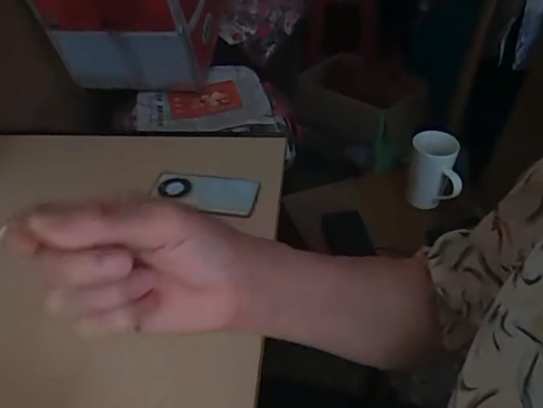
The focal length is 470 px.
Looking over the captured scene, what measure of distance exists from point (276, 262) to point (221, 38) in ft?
4.056

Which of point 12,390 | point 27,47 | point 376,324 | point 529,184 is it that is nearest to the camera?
point 529,184

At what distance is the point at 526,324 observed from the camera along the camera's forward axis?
0.854ft

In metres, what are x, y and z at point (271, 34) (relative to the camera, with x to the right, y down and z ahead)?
(0.001, -0.532, 1.477)

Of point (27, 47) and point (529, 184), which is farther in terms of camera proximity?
point (27, 47)

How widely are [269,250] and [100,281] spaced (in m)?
0.110

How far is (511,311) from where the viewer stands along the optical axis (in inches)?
10.63

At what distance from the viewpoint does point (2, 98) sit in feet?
3.742

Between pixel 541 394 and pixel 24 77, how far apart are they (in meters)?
1.226

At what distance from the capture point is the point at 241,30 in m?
1.433

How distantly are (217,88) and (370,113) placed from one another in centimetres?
54.6

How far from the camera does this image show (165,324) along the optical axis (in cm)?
26.2

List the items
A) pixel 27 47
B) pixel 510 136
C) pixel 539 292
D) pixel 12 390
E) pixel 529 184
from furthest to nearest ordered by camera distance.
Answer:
pixel 27 47 > pixel 510 136 > pixel 12 390 > pixel 529 184 > pixel 539 292

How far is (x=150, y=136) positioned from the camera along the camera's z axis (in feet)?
2.832

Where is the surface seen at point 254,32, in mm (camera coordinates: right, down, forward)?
(-53, -528, 1451)

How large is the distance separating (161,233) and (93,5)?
0.966m

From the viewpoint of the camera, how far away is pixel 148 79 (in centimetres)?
127.2

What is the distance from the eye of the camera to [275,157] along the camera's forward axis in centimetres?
85.8

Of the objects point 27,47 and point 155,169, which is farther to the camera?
point 27,47

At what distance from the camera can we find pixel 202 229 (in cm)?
25.4

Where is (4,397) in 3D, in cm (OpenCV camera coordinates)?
(-26.8, 19.4, 47.3)

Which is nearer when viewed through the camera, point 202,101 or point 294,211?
point 294,211

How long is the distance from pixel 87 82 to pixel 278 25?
0.622 meters
